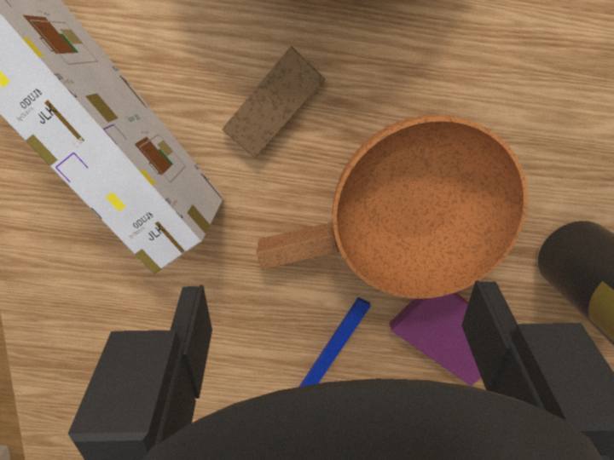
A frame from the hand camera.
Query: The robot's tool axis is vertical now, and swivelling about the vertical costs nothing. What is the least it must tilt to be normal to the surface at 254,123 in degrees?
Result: Around 0°
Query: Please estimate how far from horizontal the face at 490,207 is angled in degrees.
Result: Around 54°
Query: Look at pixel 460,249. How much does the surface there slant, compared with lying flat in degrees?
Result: Around 53°
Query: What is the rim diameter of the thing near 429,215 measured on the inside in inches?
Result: Around 4.3 in
